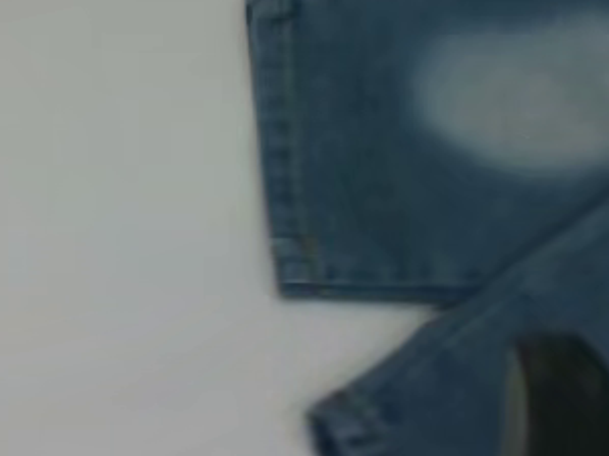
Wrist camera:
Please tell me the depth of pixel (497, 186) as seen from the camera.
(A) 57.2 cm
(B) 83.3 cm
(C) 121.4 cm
A

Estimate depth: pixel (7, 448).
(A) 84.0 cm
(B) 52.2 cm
B

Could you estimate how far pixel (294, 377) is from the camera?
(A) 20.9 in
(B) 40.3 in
A

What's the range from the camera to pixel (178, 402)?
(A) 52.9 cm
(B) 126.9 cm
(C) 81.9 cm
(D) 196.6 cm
A

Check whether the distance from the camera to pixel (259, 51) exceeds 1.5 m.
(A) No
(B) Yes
A

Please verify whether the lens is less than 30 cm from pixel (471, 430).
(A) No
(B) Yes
A

